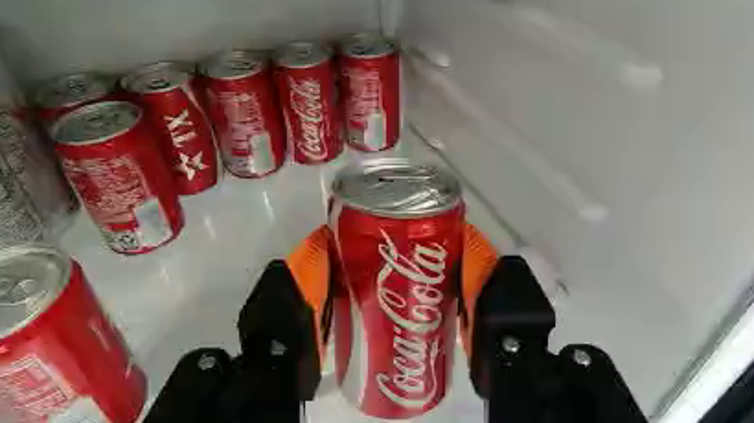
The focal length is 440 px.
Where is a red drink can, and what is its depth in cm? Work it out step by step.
Location: (160, 87)
Opposite edges: (149, 65), (214, 185)
Span in the image = sqrt((214 - 149)**2 + (185 - 65)**2) = 136 px
Physical span ~ 10.9 cm
Depth = focal length * physical span / span in the image = 440 * 10.9 / 136 = 35.3 cm
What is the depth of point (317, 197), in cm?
42.0
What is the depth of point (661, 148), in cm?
20.7
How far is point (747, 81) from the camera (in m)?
0.17
